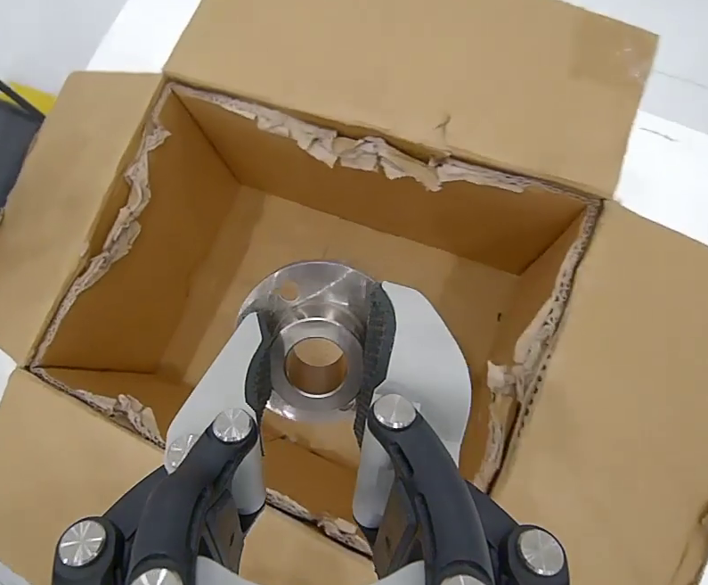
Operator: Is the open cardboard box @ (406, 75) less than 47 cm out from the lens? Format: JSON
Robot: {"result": true}
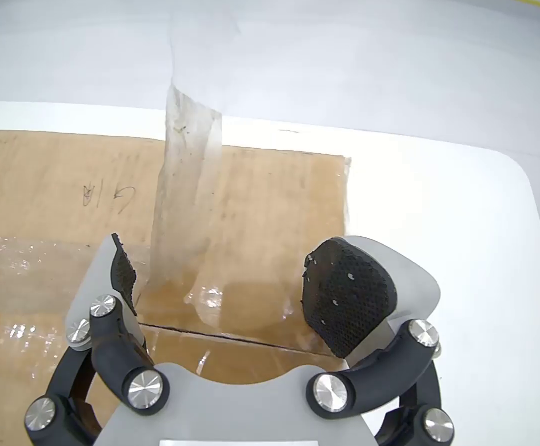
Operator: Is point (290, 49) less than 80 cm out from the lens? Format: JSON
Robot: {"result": false}
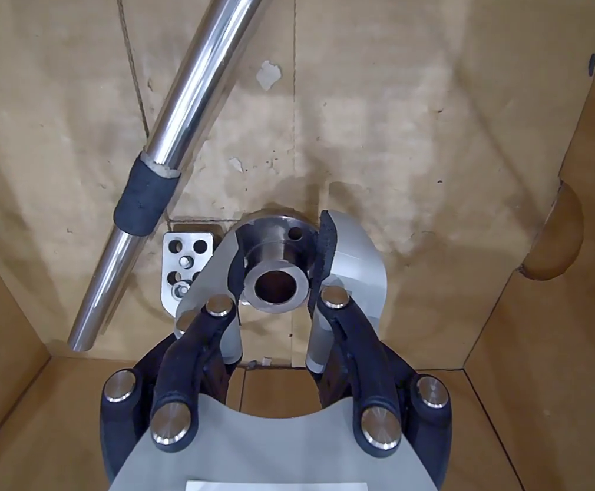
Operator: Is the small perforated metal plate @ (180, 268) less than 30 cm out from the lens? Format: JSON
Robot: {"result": true}
